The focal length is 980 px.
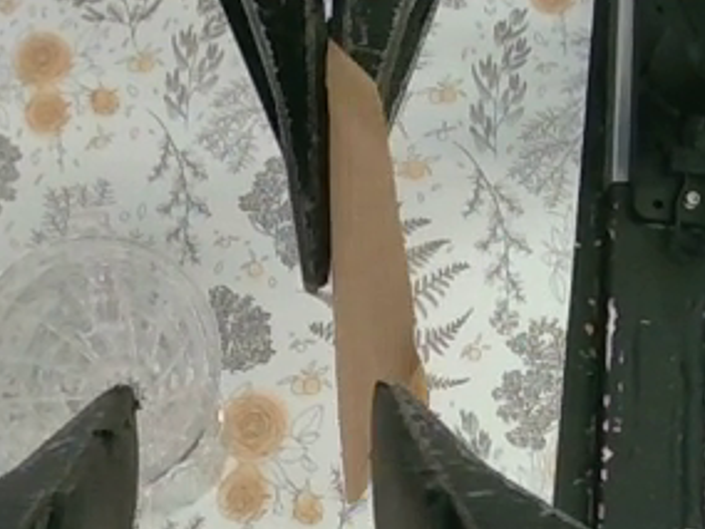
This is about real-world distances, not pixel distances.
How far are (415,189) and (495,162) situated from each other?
5.5cm

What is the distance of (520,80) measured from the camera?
657mm

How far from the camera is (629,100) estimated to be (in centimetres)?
64.1

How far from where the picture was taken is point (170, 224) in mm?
614

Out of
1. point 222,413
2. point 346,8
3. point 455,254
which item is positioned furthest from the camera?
point 455,254

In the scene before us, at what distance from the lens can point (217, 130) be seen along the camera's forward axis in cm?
63.6

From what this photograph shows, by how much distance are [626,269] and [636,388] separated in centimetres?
7.4

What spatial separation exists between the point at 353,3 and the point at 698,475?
491 millimetres

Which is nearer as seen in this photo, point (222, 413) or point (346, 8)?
point (346, 8)

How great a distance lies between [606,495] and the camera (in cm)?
57.1

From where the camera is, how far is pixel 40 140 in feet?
2.060

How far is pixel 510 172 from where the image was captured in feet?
2.084

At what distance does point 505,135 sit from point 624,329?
14.5 centimetres

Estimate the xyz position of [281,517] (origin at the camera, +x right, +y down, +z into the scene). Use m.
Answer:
(-0.042, 0.147, 0.561)

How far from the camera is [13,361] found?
1.775ft

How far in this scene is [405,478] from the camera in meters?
0.106

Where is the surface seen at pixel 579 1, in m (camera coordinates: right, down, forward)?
(0.152, -0.178, 0.677)

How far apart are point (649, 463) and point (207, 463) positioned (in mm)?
256

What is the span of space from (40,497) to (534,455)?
1.674 ft

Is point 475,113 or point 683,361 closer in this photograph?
point 683,361

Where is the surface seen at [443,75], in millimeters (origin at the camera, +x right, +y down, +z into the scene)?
(59, -125, 656)

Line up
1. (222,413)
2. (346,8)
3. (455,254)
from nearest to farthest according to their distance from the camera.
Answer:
(346,8)
(222,413)
(455,254)
